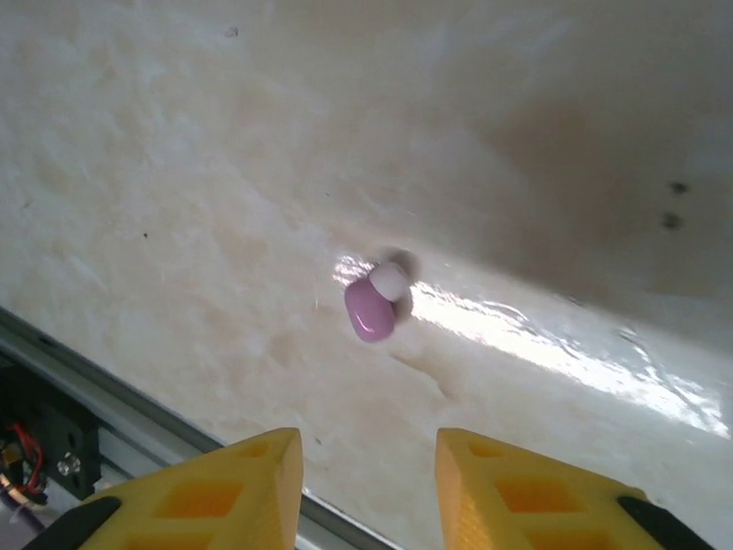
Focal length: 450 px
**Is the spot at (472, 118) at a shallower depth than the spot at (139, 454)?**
Yes

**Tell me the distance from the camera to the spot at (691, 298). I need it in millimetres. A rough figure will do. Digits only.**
113

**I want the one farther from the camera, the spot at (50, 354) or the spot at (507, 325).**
spot at (50, 354)

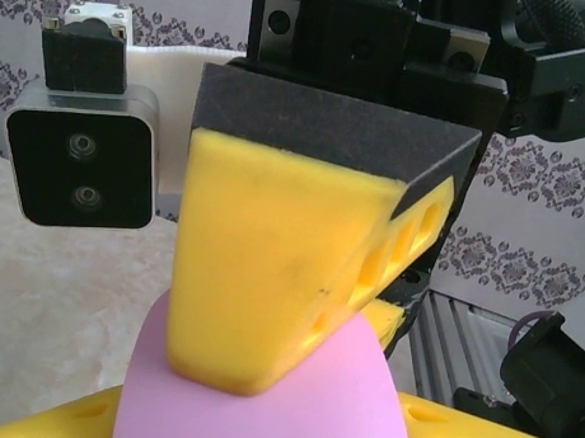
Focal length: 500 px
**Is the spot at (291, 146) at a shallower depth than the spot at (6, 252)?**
Yes

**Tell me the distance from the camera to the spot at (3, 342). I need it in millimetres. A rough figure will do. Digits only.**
383

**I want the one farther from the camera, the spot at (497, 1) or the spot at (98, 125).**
spot at (497, 1)

